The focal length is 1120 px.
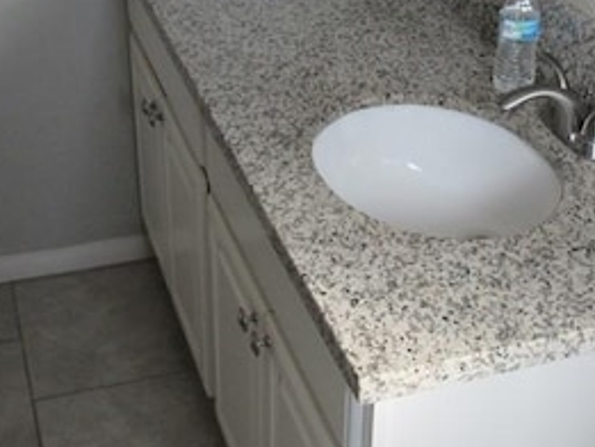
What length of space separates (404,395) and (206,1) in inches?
43.1

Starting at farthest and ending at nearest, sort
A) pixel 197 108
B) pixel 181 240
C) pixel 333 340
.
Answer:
pixel 181 240
pixel 197 108
pixel 333 340

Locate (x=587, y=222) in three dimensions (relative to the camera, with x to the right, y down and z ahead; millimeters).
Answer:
(360, -1, 1381)

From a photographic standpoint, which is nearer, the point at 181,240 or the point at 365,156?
the point at 365,156

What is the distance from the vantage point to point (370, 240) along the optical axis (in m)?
1.34

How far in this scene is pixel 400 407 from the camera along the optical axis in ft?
3.97

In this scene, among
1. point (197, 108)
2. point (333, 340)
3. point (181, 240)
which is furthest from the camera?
point (181, 240)

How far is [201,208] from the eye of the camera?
192 cm

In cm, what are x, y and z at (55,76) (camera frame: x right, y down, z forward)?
(-53, -32, 246)

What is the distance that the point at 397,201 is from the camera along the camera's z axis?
167 centimetres

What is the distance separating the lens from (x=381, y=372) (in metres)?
1.13

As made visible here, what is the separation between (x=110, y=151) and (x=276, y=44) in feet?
2.81

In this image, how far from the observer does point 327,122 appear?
163 centimetres

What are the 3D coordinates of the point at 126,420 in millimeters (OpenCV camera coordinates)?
(-343, 396, 2299)

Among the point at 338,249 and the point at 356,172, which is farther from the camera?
the point at 356,172

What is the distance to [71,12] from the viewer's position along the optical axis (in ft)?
7.85

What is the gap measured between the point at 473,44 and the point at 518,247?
2.09ft

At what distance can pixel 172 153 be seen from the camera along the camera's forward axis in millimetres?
2118

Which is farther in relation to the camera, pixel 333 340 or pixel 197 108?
pixel 197 108

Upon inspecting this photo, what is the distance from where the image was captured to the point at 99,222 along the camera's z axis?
2710 mm

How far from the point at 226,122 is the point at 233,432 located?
2.02 ft

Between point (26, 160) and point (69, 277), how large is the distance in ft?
1.06

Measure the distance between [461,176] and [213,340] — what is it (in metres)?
0.60
